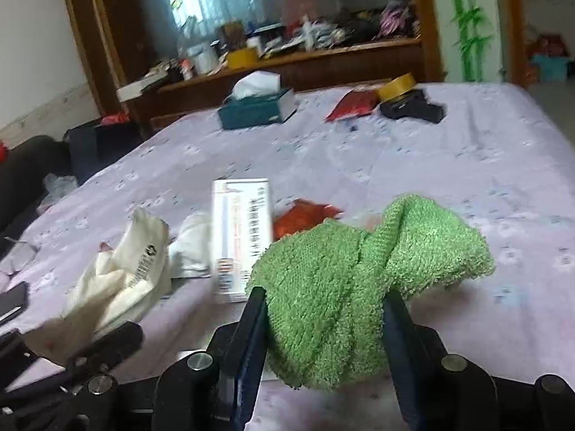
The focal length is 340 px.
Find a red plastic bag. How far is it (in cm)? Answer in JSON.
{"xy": [358, 104], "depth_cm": 61.3}
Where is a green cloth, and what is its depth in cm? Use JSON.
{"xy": [327, 276], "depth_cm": 12.1}
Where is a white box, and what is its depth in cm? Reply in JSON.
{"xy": [241, 203], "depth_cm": 29.7}
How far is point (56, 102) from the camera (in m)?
1.30
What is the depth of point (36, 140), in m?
1.09
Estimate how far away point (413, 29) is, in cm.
84.9
